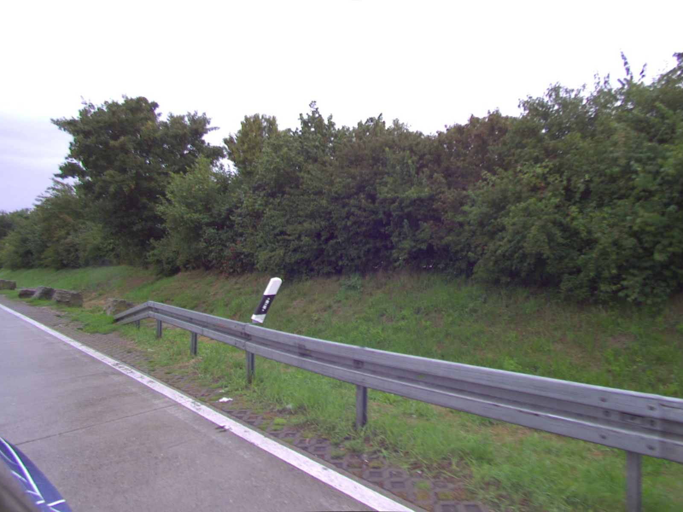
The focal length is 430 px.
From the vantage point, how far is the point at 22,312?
14952 mm

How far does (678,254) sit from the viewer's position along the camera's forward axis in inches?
205

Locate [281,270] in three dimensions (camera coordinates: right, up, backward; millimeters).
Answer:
(-1623, -394, -11732)

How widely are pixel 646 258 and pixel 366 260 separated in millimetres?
5725

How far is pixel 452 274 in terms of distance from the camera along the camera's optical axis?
822cm

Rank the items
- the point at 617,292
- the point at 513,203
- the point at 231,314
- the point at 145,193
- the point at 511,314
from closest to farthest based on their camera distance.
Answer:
the point at 617,292, the point at 511,314, the point at 513,203, the point at 231,314, the point at 145,193

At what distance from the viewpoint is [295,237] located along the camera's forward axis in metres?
11.0

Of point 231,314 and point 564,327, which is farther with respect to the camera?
point 231,314

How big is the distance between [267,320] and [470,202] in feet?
17.3

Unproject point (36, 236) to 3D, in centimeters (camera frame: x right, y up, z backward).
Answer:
(-2442, 154, -3528)

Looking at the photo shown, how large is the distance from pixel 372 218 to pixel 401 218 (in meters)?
0.75

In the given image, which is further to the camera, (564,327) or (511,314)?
(511,314)

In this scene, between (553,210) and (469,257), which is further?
(469,257)

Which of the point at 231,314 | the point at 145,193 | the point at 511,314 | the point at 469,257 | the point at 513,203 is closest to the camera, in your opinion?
the point at 511,314

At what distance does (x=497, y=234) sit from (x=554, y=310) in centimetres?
157

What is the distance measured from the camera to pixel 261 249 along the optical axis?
12.5 m

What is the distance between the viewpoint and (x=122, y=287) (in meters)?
20.2

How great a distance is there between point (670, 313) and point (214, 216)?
13.4 m

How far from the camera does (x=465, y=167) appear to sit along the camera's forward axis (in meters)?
9.10

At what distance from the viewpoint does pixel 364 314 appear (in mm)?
8302

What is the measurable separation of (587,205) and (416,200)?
3604mm

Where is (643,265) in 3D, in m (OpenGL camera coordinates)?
(4.02, -0.12, -5.51)

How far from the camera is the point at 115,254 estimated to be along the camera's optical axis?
86.8ft
